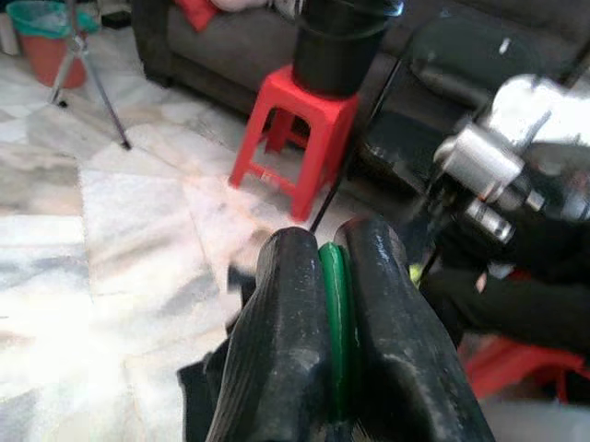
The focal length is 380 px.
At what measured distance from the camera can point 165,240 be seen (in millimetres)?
1123

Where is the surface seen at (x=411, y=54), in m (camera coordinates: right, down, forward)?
(0.356, -0.529, 1.181)

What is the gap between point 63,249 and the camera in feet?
3.31

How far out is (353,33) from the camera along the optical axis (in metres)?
0.99

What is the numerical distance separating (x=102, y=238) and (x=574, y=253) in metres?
1.18

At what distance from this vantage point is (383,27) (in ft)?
3.30

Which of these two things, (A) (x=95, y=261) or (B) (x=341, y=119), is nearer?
(A) (x=95, y=261)

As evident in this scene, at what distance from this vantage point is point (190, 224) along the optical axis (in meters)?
1.20

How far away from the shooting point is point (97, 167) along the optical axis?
1.25 meters

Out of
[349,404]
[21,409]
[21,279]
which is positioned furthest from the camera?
[21,279]

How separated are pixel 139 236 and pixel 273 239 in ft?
3.67

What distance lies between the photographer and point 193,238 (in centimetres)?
116.0

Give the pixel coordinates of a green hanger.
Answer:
(334, 314)

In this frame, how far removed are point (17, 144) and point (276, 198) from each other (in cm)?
88.3

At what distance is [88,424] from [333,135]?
1.01 metres

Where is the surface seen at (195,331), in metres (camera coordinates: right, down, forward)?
(-0.266, 0.285, 0.954)

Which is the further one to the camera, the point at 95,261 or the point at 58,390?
the point at 95,261

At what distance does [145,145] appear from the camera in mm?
1402
